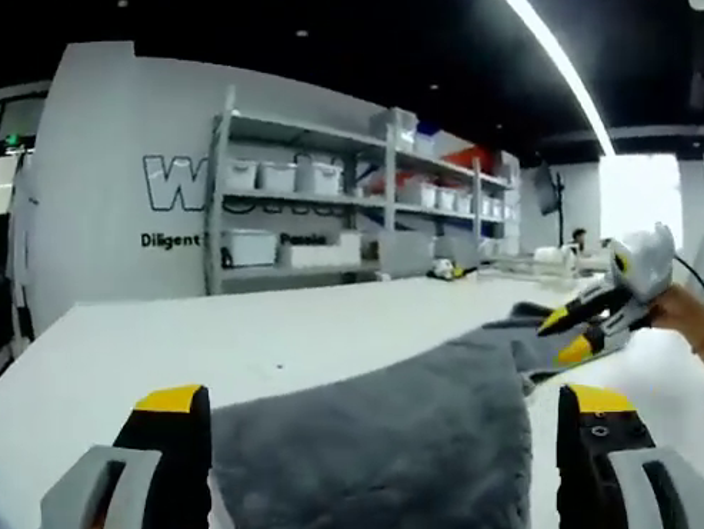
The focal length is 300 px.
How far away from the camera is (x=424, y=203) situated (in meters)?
3.077

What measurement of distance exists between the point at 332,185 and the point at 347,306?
175.9 centimetres

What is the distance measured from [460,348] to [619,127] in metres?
5.600

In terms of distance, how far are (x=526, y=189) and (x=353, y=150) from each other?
410.9 cm

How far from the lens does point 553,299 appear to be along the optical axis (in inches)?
32.06

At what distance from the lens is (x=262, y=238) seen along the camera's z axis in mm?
2290

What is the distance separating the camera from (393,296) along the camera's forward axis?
0.950 meters

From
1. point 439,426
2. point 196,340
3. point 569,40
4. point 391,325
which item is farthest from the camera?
point 569,40

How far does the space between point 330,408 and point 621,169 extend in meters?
6.439

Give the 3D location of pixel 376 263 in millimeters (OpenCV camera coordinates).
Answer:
(214, -6, 2682)

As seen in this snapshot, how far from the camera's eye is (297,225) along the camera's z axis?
2878 mm

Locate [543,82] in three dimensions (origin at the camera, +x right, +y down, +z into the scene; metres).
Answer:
(2.175, -2.136, 2.534)

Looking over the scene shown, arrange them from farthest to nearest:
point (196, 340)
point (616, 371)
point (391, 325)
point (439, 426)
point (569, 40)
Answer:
point (569, 40) → point (391, 325) → point (196, 340) → point (616, 371) → point (439, 426)

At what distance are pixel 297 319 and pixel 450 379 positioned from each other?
0.410 metres

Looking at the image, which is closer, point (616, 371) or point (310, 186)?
point (616, 371)

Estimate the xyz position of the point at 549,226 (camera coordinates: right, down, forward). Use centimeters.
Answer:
(371.8, -71.1, 485.1)

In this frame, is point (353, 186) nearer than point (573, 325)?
No

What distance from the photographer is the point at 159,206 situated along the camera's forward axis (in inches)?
82.77

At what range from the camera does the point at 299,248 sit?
7.949 ft

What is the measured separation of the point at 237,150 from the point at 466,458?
278.5 cm

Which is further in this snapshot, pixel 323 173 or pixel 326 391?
pixel 323 173

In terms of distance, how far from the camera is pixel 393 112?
2.772m

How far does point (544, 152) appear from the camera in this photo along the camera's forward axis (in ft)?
15.421
